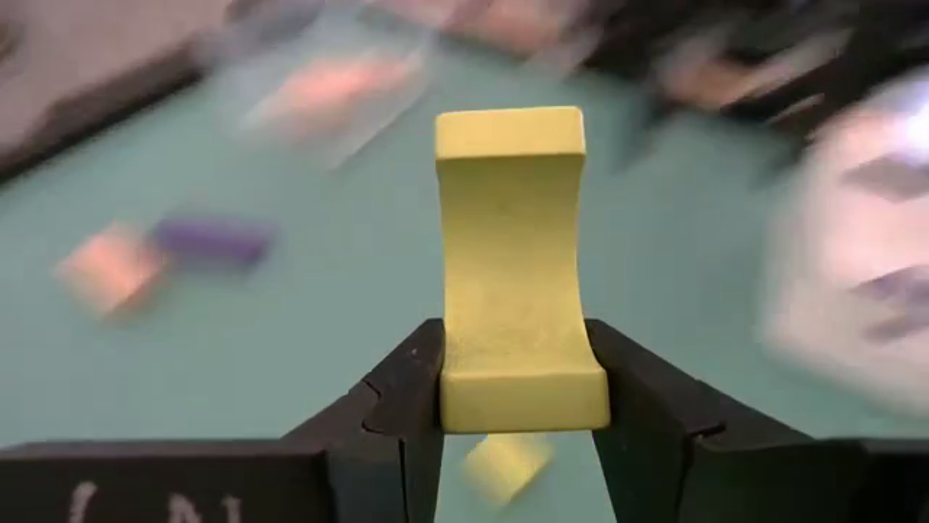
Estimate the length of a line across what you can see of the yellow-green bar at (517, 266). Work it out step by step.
Actual size ≈ 6.1 cm
Opposite edges: (510, 111), (525, 430)
Size in the image = √((525 − 510)² + (430 − 111)²) = 319 px
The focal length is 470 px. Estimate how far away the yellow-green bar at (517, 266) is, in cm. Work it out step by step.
Depth = focal length × actual size ÷ size in the image = 470 × 6.1 ÷ 319 = 9.0 cm
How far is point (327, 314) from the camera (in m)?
0.32
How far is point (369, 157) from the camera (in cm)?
43.5
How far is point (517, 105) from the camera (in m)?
0.52
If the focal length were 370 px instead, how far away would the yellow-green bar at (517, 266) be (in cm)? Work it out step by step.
Depth = focal length × actual size ÷ size in the image = 370 × 6.1 ÷ 319 = 7.1 cm
